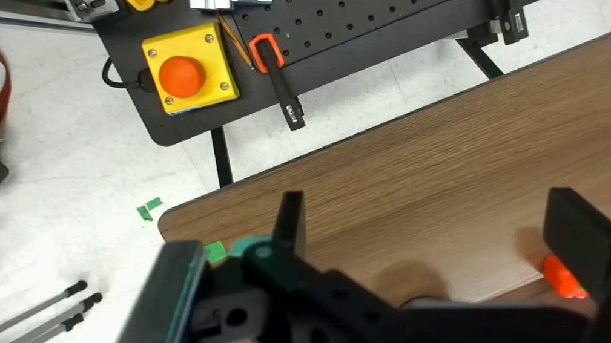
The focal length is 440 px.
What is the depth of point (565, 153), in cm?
58.6
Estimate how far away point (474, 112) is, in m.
0.557
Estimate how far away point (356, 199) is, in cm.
56.6
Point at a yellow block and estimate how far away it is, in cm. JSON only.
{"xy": [195, 43], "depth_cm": 43.0}
